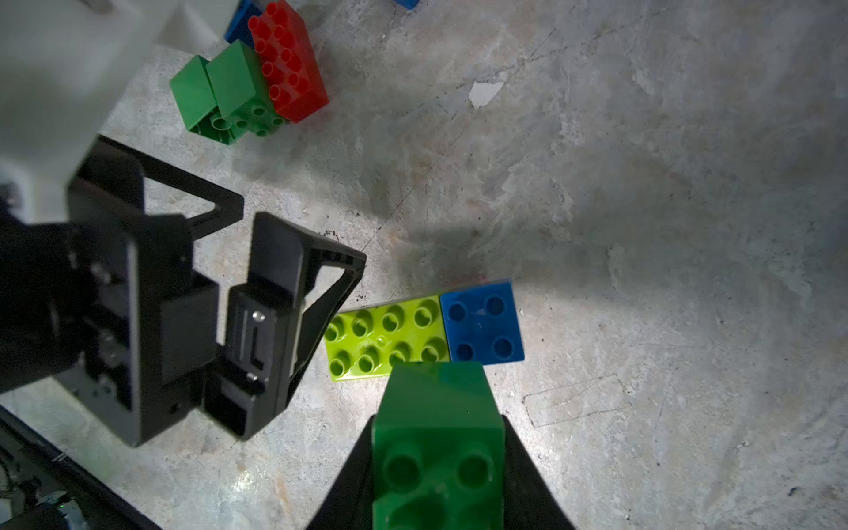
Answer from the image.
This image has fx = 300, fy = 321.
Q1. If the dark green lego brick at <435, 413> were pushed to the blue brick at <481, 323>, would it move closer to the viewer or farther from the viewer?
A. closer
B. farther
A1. B. farther

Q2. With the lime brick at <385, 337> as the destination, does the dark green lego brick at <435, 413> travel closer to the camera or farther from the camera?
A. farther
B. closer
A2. A. farther

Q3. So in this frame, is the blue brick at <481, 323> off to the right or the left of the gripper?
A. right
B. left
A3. A. right

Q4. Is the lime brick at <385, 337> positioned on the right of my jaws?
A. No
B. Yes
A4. A. No

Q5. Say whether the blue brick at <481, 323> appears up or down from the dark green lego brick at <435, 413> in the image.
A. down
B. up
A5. B. up

